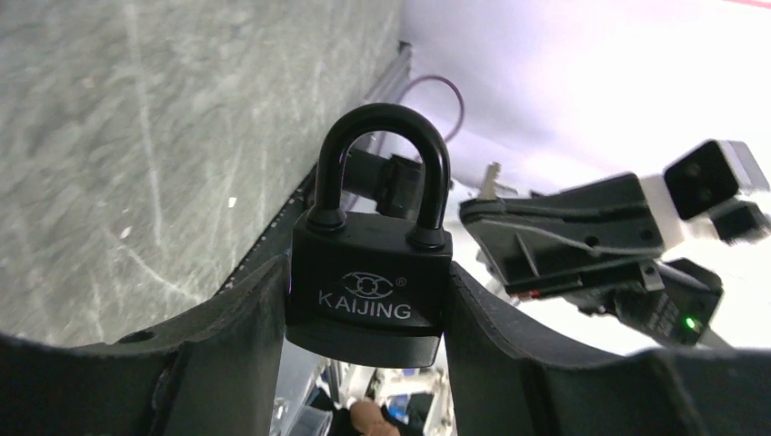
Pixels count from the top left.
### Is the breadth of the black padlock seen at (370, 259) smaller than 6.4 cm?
yep

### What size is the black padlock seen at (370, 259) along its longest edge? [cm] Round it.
9

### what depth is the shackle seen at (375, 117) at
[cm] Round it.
11

